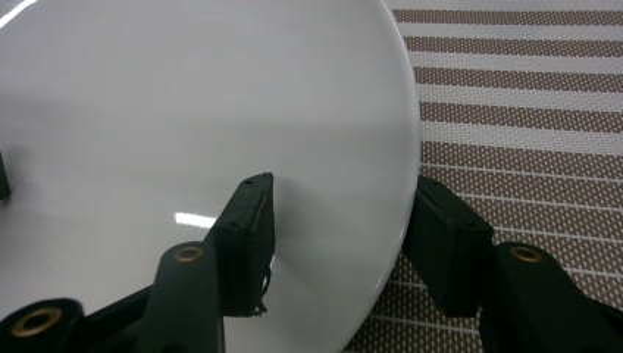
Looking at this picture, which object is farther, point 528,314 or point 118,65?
point 118,65

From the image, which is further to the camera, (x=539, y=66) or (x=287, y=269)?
(x=539, y=66)

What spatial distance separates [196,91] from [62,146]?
61 millimetres

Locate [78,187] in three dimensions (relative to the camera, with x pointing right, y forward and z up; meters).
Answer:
(-0.089, 0.122, -0.004)

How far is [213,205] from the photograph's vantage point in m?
0.11

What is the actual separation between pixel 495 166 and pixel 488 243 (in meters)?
0.08

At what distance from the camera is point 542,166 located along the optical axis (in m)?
0.13

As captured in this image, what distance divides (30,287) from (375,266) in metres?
0.11

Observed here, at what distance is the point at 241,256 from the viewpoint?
0.224 ft

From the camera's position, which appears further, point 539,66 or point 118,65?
point 539,66

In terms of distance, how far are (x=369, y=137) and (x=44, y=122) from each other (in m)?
0.14

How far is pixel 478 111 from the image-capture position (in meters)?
0.15

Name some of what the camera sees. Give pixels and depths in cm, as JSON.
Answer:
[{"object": "placemat", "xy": [520, 103], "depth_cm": 14.9}]

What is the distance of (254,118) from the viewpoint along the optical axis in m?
0.11

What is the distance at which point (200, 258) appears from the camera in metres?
0.06

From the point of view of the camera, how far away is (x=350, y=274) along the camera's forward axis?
8.3 cm

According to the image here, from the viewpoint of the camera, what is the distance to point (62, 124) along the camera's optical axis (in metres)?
0.13

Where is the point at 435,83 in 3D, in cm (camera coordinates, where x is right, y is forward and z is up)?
(6.3, 16.0, 4.7)
